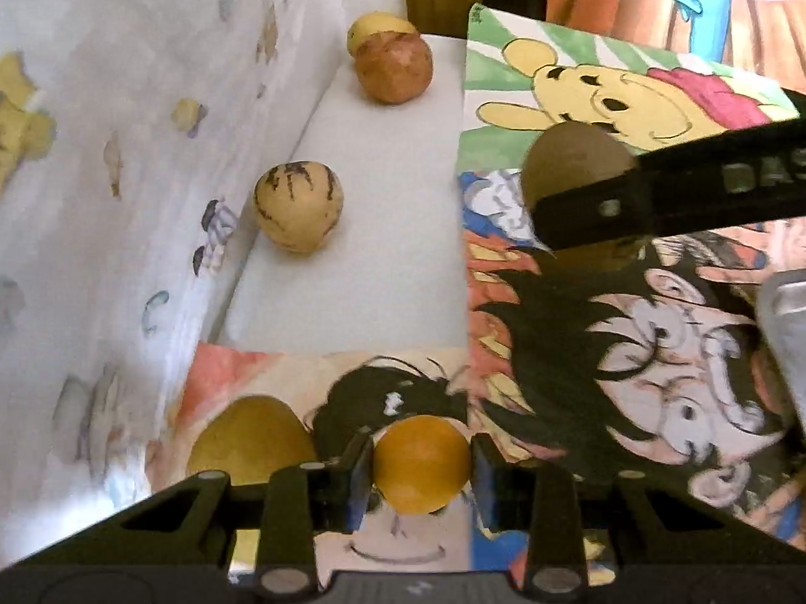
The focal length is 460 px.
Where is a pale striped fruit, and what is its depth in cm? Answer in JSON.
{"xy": [299, 205], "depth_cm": 23.7}
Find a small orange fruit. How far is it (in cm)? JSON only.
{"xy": [421, 466], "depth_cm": 13.2}
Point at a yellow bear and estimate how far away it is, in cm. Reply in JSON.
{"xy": [617, 95], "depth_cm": 34.6}
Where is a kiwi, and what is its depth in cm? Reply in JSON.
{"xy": [574, 163], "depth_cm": 15.2}
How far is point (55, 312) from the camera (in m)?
0.095
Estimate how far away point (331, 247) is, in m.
0.266
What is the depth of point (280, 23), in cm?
20.3
